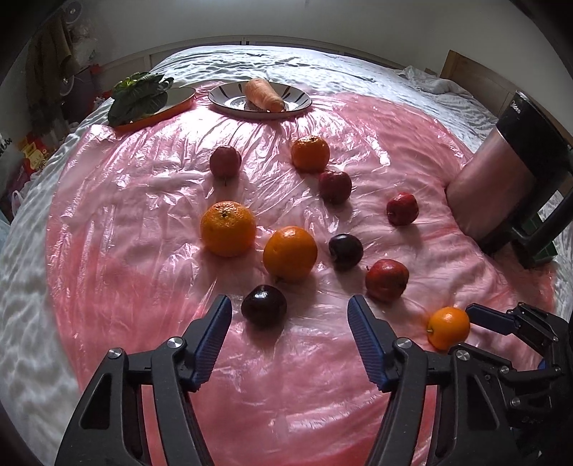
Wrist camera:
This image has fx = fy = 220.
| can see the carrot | yes |
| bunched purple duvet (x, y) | bunched purple duvet not visible |
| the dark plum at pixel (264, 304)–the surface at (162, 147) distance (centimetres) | 21.1 |
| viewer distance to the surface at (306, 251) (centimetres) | 15.2 |
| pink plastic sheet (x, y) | (143, 222) |
